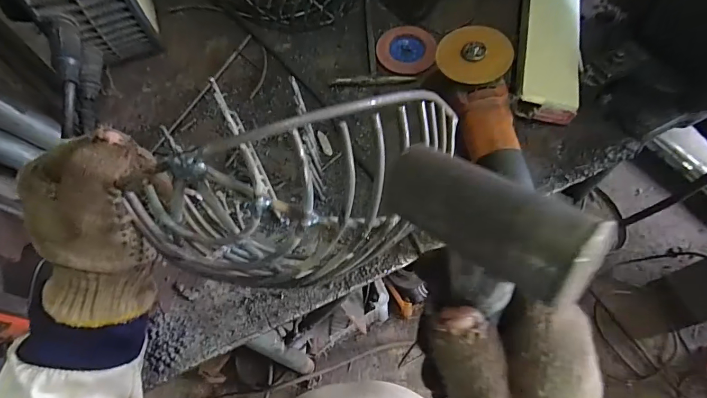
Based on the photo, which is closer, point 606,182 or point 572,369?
point 572,369

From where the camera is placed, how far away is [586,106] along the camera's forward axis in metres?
0.54

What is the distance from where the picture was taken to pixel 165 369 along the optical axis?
423 millimetres

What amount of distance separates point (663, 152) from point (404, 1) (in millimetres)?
1297

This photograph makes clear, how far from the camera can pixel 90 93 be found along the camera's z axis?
566 millimetres

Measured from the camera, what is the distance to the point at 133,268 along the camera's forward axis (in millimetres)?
241

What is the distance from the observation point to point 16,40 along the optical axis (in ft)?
3.16

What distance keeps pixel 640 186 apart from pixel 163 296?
1.59 m

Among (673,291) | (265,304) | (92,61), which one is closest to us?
(265,304)

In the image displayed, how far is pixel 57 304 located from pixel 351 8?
618 millimetres

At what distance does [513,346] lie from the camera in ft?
0.54

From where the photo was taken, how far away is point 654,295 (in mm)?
1212

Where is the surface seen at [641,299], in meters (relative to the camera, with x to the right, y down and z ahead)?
(0.892, 0.313, 1.225)

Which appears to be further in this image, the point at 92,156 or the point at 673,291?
the point at 673,291

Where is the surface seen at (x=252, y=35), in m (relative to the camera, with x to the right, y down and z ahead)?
(-0.169, -0.272, 0.659)

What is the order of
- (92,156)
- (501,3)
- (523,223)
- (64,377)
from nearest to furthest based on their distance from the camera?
(523,223), (92,156), (64,377), (501,3)

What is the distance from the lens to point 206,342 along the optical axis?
17.23 inches

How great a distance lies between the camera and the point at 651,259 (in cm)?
132.5

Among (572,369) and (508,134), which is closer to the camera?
(572,369)

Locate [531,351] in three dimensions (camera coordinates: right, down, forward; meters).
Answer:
(0.073, 0.062, 0.161)

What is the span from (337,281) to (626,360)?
1190 millimetres

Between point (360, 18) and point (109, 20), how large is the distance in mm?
379

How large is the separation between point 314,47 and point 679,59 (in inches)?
19.38
